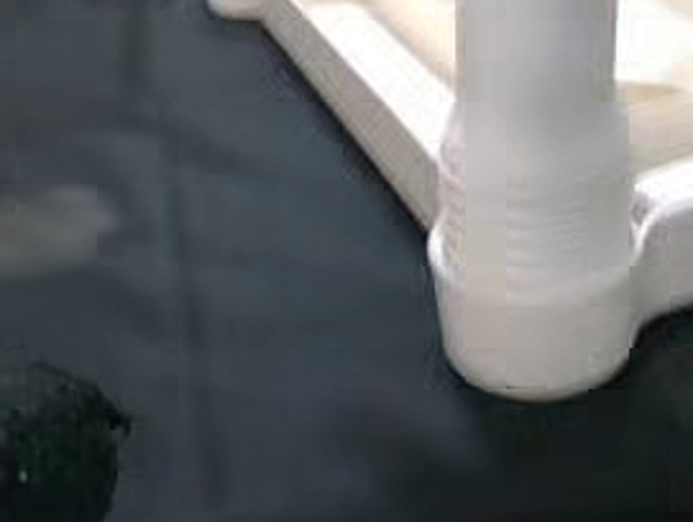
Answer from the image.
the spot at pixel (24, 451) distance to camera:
3.2 inches
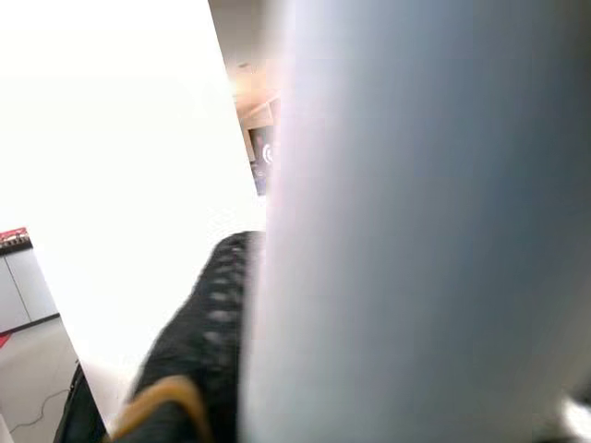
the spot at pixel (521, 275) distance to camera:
2.4 inches
